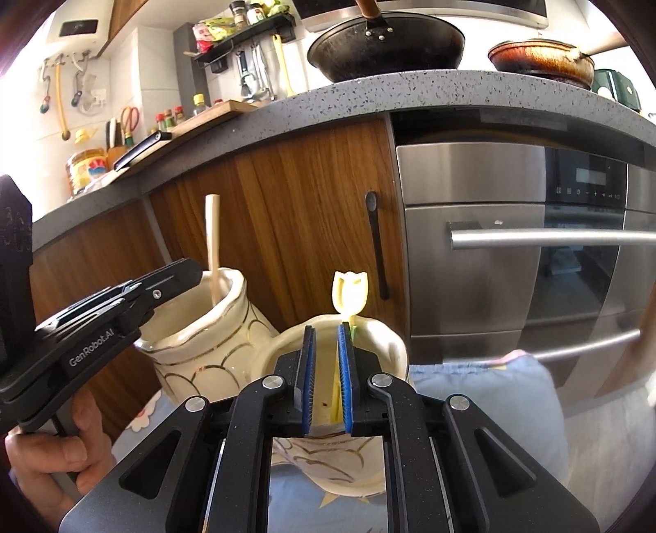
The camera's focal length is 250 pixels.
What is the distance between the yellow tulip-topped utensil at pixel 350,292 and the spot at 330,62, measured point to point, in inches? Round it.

The distance is about 19in.

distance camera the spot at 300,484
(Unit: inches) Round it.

6in, roughly.

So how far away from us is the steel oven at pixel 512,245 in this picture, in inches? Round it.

Approximately 9in.

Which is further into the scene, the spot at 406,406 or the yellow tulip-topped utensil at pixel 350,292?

The yellow tulip-topped utensil at pixel 350,292, it's more distant.

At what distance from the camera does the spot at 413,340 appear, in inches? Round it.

Approximately 16in.

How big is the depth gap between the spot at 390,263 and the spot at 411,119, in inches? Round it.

About 3in further away.

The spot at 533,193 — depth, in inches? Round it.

It's roughly 9in from the lens.

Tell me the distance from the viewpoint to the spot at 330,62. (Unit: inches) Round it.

About 15in.

